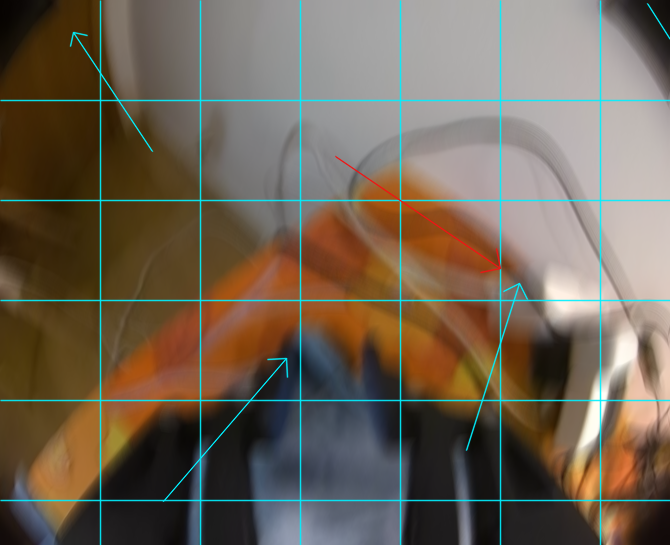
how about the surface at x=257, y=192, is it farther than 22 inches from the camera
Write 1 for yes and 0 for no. 0
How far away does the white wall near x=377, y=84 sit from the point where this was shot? Approximately 6.2 inches.
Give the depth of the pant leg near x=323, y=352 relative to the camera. Approximately 4.2 inches.
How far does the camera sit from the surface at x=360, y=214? Approximately 6.5 inches.
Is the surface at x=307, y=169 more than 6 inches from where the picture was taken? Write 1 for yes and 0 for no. 1
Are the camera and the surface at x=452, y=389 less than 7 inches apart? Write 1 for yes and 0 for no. 1
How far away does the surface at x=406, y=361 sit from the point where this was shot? Approximately 5.2 inches.
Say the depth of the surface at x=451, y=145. Approximately 6.2 inches.
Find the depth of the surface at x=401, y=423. Approximately 2.6 inches.
